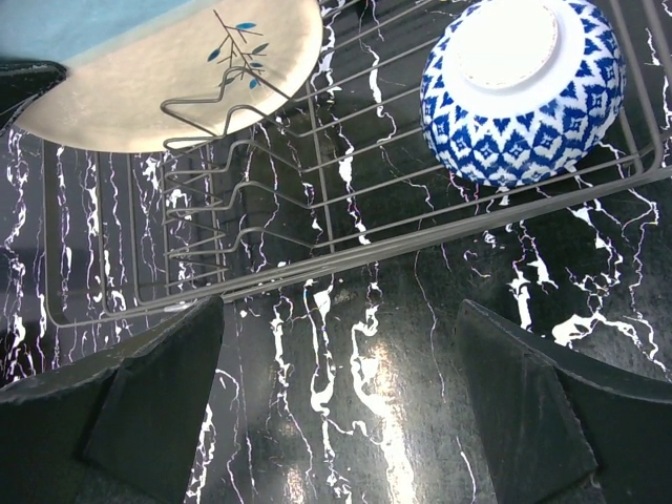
[request] How far is the rack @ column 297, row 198 from my fingertips? I need it in m. Roughly is fine.
[reply] 0.21 m
[request] How far ahead along the tool axis is the blue-and-white bowl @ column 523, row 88 from the TCP? I need it in m. Roughly is fine.
[reply] 0.10 m
[request] What forward advance puts the fingertips level with the plate @ column 131, row 57? I need it in m. Roughly is fine.
[reply] 0.17 m
[request] Should the end effector go left or right so it's aligned with the blue-and-white bowl?
[reply] Right
[request] Please report the left/right offset of the plate @ column 131, row 57 from the gripper. I need it in m. Roughly is fine.
[reply] Left by 0.12 m
